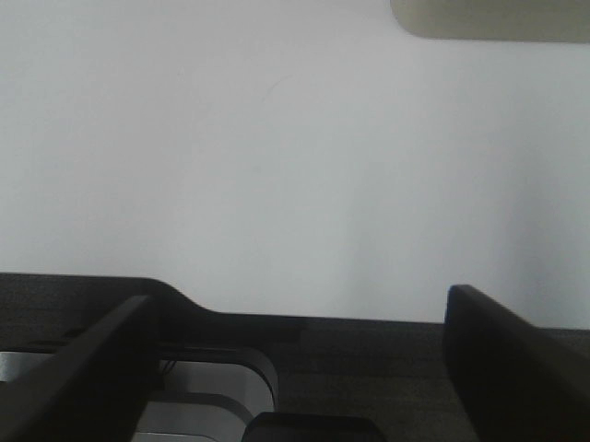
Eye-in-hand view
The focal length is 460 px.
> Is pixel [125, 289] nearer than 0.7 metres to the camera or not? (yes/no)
yes
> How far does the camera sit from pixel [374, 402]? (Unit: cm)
It's roughly 115.6 centimetres from the lens.
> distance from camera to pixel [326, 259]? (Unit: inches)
Looks like 13.8 inches.
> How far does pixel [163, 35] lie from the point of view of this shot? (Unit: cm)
Its depth is about 37.2 centimetres.
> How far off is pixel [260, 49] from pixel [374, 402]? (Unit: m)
approx 1.025 metres
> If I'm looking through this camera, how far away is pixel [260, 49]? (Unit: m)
It's about 0.369 metres away.
